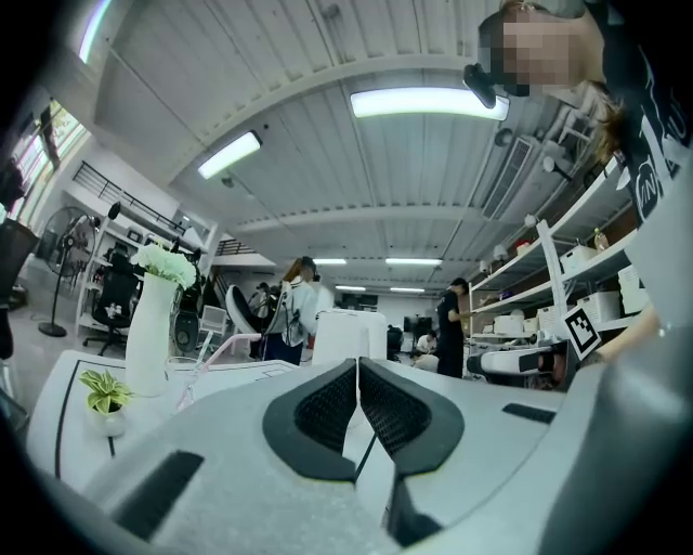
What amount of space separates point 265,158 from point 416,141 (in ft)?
6.279

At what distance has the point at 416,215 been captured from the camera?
2349 millimetres

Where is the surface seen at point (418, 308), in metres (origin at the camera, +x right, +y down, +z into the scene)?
(2.154, 1.005, 4.948)

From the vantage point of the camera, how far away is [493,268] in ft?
6.954

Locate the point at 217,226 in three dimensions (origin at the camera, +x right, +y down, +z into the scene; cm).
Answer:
(-300.7, -114.7, 299.5)

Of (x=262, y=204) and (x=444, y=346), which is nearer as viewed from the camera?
(x=444, y=346)

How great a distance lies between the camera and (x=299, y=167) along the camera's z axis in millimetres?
1955

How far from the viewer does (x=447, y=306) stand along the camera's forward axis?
1952 millimetres

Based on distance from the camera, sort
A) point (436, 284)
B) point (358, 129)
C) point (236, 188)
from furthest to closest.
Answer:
point (436, 284) > point (236, 188) > point (358, 129)

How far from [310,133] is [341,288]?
4326mm

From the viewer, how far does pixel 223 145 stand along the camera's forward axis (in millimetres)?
1367

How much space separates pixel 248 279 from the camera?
17.852ft

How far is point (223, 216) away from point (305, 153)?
274.0 centimetres

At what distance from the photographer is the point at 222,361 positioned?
2.203 metres

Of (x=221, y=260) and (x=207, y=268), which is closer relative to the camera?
(x=207, y=268)

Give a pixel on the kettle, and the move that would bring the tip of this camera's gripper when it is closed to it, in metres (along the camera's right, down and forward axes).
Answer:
(350, 336), offset (-0.009, 0.073, 0.225)

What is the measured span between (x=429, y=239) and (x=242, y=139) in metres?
3.462

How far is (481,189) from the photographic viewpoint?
1779mm
